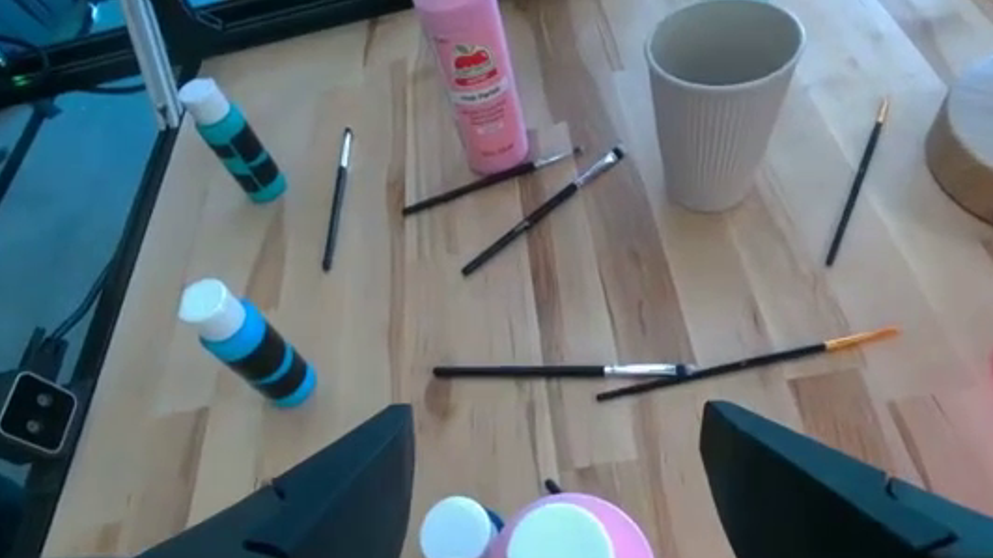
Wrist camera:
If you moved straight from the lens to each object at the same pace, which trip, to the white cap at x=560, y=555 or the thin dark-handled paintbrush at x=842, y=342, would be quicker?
the white cap

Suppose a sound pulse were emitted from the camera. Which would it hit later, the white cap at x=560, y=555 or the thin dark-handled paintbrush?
the thin dark-handled paintbrush

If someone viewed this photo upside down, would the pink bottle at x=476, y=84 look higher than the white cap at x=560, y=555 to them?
no

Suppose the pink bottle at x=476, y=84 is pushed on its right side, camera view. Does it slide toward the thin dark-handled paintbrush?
no

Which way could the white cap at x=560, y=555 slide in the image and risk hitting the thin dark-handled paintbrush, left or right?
right

